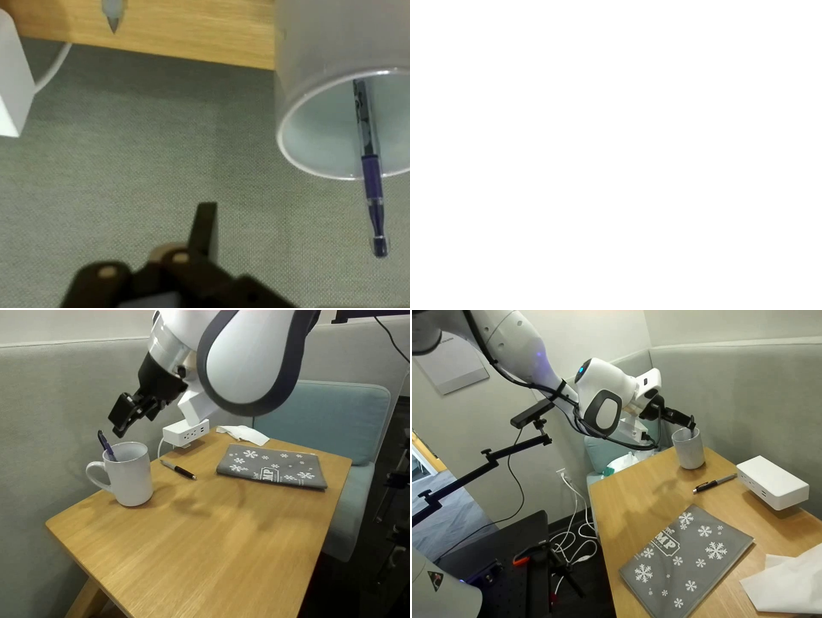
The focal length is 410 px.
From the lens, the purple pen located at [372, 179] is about 21.7 centimeters away.
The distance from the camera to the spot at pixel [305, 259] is 35.6 centimeters.
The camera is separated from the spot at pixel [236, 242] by 35.7 centimeters.
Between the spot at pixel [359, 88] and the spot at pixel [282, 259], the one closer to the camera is the spot at pixel [359, 88].
